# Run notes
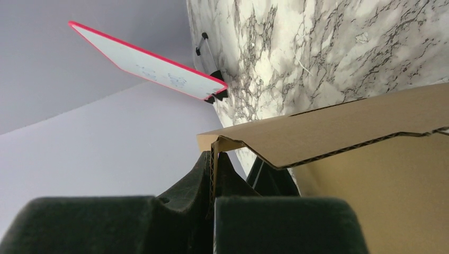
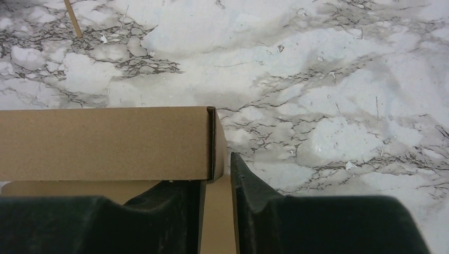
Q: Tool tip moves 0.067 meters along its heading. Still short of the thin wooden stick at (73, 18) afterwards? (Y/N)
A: Y
